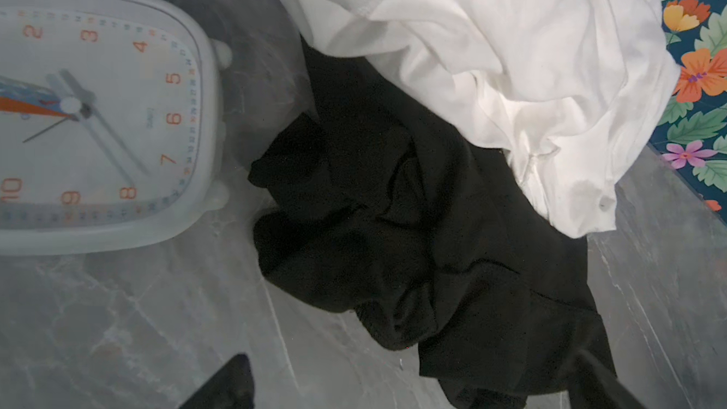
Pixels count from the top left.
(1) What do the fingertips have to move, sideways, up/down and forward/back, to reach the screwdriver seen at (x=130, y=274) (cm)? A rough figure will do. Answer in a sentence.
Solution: This photo doesn't show any screwdriver.
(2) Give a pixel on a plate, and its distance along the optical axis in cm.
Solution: I can't answer that: there isn't a plate in the photo.
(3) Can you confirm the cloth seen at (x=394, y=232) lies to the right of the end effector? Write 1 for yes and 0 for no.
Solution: 0
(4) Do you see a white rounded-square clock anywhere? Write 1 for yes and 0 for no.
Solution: 1
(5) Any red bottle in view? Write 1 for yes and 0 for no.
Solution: 0
